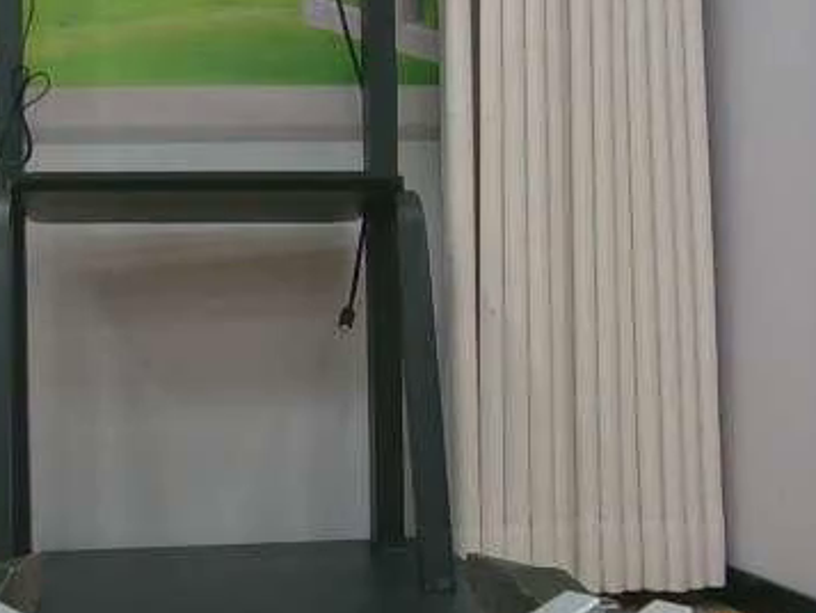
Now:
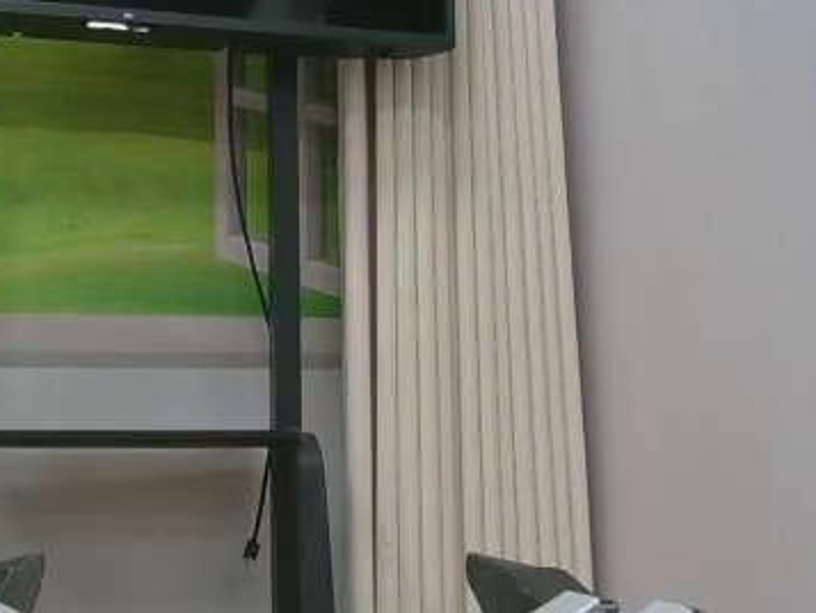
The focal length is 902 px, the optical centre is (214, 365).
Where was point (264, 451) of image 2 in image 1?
[358, 223]
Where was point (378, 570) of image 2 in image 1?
[482, 342]
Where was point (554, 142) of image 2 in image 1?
out of view
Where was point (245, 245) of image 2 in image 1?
[337, 9]
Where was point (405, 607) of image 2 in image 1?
[511, 380]
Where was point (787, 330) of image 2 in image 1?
out of view
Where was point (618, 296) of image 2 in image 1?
[757, 34]
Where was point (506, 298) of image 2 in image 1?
[626, 47]
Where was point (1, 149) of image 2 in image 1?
out of view
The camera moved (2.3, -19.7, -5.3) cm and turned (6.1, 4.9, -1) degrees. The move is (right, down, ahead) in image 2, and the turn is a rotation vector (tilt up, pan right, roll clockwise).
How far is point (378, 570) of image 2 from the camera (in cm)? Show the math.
Same point in image 1: (482, 342)
Lens distortion: small
With the camera's turn undone = (482, 342) rotated by (-6.1, -4.9, 1) degrees = (400, 442)
Disparity in y = 442 - 570 = -128 px
Pixels from centre = 442 - 365 = 77 px
Depth = (focal length × move down - pixels from centre × move ahead) / disparity = (902 × (-19.7) - 77 × (-5.3)) / (-128) = (-17769.4 - (-408.1)) / (-128) = -17361.3 / (-128) = 135.6 cm
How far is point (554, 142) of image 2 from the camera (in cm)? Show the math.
Same point in image 1: out of view, so can't triangulate
Depth by eye ≈ 143.1 cm
